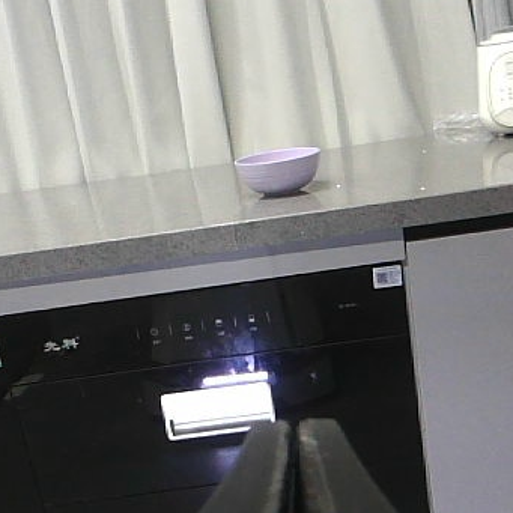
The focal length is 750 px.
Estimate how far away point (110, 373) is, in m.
1.088
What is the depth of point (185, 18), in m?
1.523
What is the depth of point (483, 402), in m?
1.096
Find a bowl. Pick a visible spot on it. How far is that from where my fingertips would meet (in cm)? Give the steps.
Where the fingertips would meet: pixel (296, 476), depth: about 12.0 cm
Bowl: pixel (282, 170), depth: about 109.2 cm
Forward = object depth - fingertip depth = 109.2 - 12.0 = 97.2 cm
Right of the fingertips: about -2.0 cm
Down from the fingertips: about -20.3 cm
Straight-line distance = sqrt(forward^2 + right^2 + down^2) = sqrt(97.2^2 + (-2.0)^2 + (-20.3)^2) = 99.3 cm
